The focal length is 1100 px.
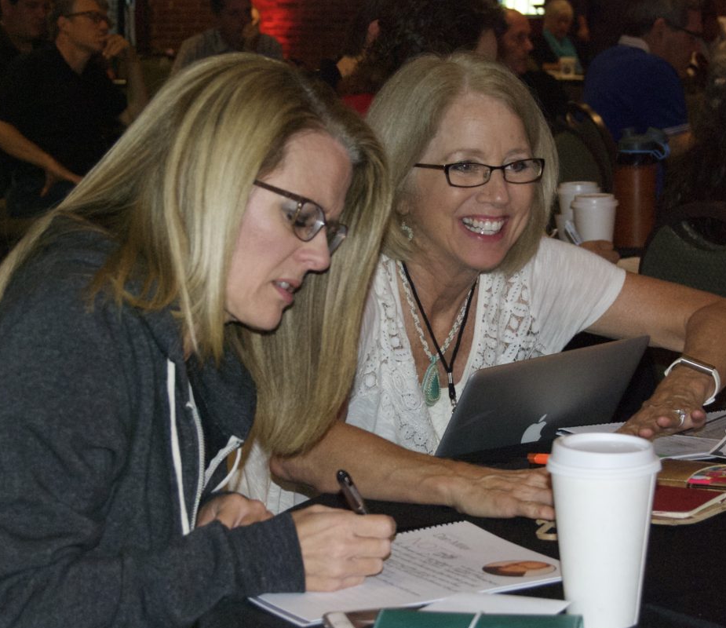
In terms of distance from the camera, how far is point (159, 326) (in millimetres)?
1237

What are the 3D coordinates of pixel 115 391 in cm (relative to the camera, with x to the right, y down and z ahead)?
(-26, 8, 117)

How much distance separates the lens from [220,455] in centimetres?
151

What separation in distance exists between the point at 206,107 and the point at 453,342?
41.1 inches

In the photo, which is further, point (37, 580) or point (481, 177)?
point (481, 177)

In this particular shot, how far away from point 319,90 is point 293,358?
1.37 ft

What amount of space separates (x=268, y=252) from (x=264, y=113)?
0.16 metres

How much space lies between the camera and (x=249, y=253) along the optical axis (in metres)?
1.31

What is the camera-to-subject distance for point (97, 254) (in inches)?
49.3

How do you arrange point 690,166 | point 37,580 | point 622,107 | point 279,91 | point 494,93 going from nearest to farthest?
point 37,580
point 279,91
point 494,93
point 690,166
point 622,107

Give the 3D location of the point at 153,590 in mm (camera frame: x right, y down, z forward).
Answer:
(-214, 283, 1119)

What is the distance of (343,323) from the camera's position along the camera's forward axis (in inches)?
64.3

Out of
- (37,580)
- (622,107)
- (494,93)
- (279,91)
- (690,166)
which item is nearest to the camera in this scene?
(37,580)

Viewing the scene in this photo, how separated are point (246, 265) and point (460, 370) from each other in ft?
3.11

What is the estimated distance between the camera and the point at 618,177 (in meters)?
3.42

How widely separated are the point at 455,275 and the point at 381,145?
2.08 feet

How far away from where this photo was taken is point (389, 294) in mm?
2117

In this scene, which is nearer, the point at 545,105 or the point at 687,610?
the point at 687,610

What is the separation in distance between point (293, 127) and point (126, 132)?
206mm

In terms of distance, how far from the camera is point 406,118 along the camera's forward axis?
207cm

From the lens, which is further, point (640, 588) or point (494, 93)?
point (494, 93)

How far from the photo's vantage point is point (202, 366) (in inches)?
57.2

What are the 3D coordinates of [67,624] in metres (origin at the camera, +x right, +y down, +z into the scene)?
(-0.29, 0.31, 1.09)
